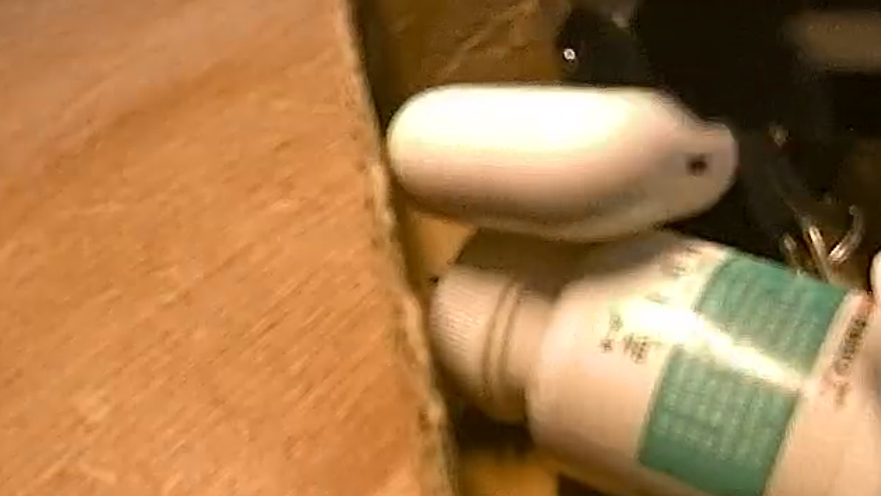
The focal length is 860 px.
### If the green label at (698, 379) were knocked straight sideways toward the closer of the photo's left and right edges, which edge would it head for, right or left?
Right

### In a per-half count of items, which half's total, left or right, does the green label at (698, 379) add to?
Right

